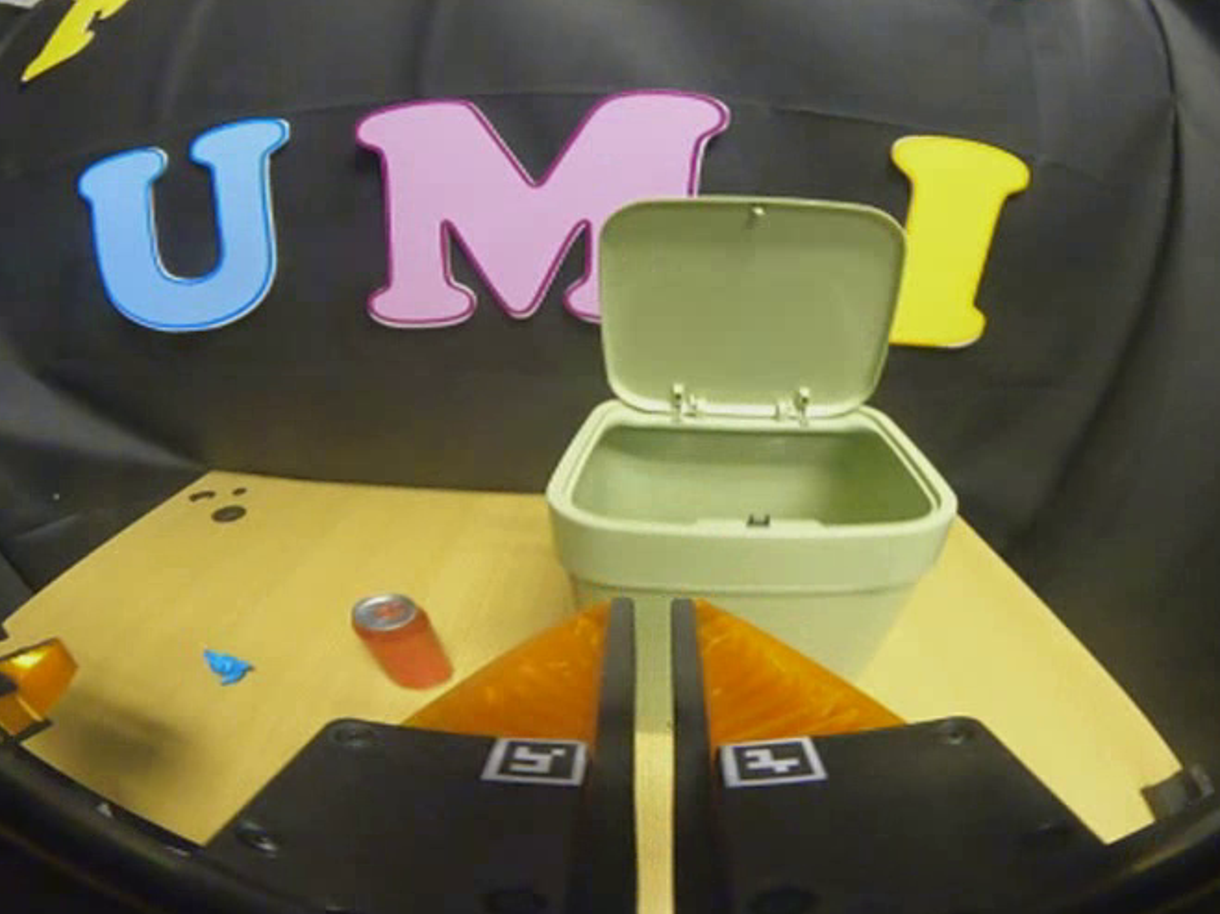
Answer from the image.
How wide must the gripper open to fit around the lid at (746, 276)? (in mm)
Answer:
223 millimetres.
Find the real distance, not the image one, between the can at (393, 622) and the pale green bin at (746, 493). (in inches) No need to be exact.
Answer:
13 inches.
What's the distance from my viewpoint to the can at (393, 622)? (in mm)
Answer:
402 millimetres.
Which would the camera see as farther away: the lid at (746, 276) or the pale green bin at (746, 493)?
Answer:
The pale green bin.
